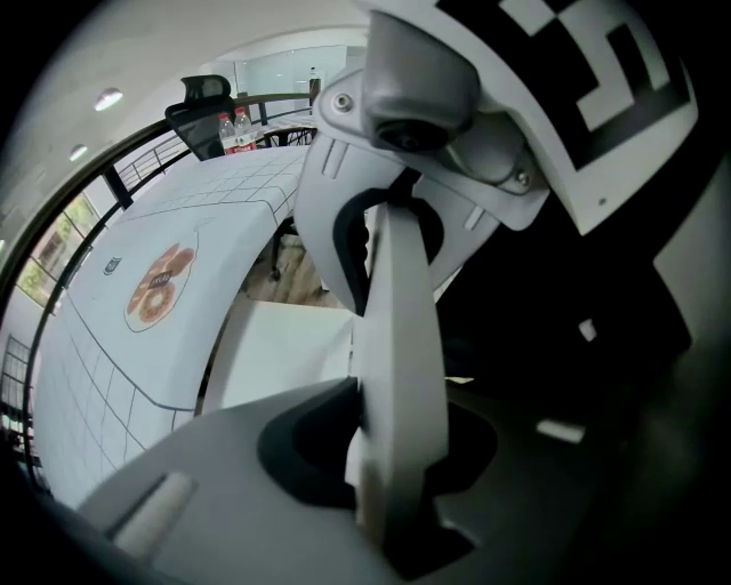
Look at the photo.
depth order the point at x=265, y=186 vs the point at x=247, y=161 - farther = The point at x=247, y=161
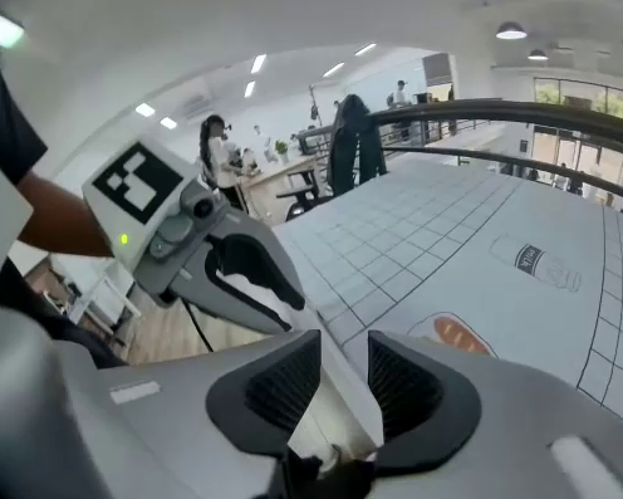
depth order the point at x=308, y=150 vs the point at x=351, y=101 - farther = The point at x=308, y=150
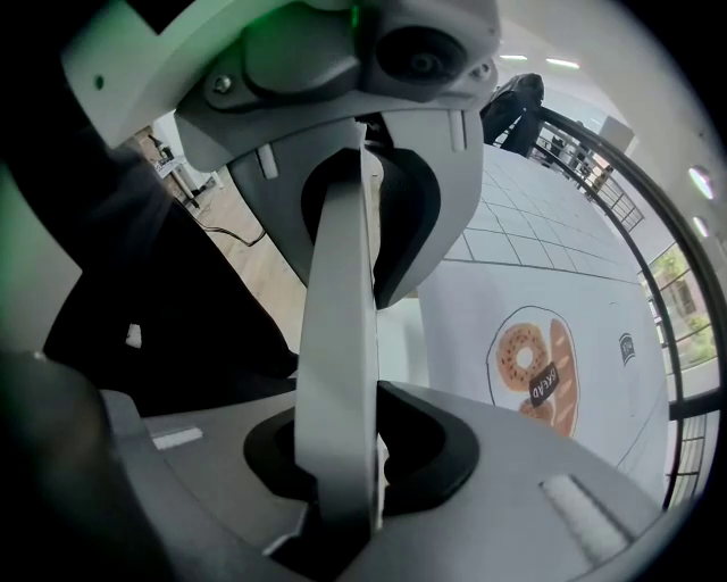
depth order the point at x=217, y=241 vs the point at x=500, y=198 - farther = The point at x=217, y=241
